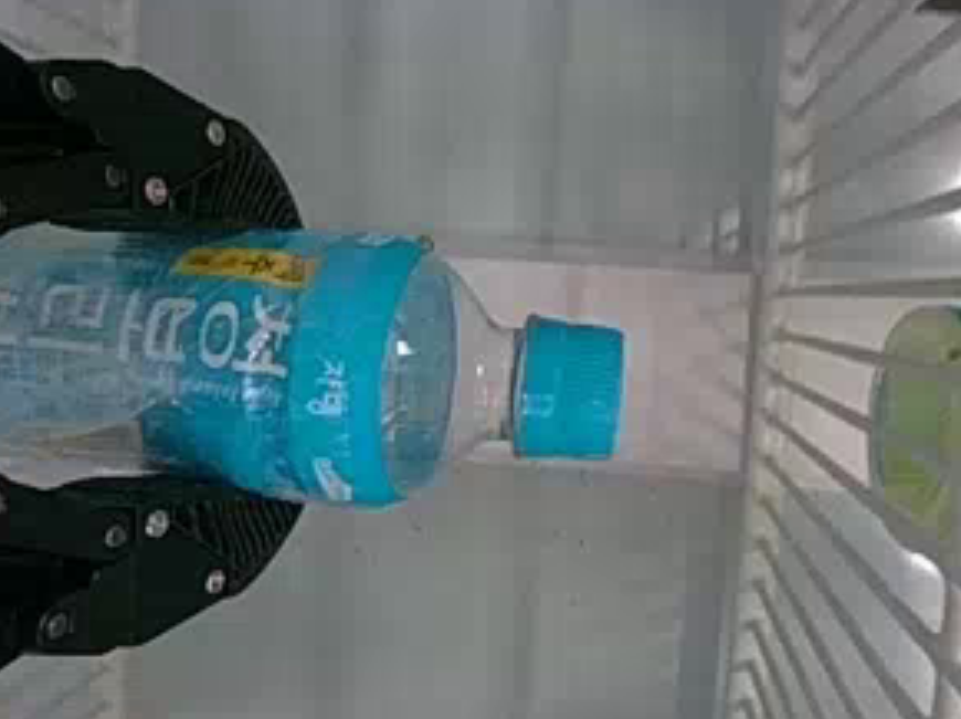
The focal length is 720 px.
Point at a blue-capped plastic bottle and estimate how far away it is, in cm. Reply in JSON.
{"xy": [280, 362], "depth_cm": 13.9}
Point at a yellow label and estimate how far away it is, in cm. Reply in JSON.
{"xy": [276, 266], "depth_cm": 14.8}
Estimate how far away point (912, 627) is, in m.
0.143
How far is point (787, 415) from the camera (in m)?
0.273
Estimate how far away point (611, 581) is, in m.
0.322
